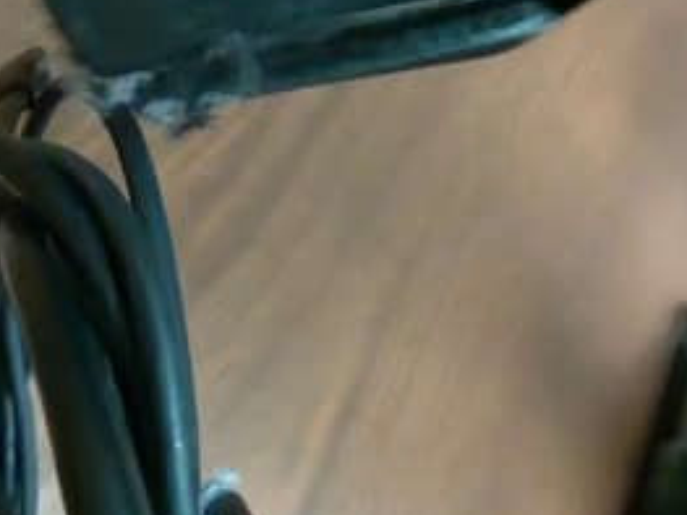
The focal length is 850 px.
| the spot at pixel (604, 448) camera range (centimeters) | 53 |
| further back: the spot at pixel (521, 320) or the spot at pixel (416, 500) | spot at pixel (521, 320) |
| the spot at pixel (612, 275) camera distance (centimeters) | 58 |
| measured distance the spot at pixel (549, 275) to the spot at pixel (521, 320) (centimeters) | 4 |
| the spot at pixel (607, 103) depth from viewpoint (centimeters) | 63 |
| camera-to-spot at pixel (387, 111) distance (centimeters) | 46 |
